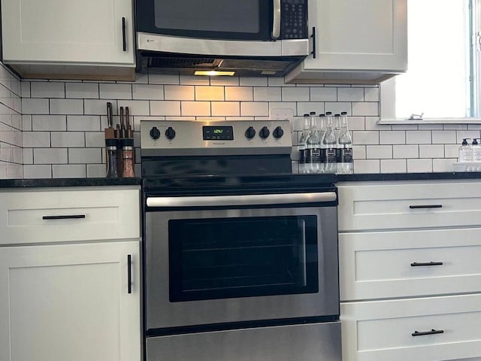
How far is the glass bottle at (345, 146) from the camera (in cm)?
230.7
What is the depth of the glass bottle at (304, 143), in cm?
240.0
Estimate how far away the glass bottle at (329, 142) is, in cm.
228.9
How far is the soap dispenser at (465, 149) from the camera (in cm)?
256.6
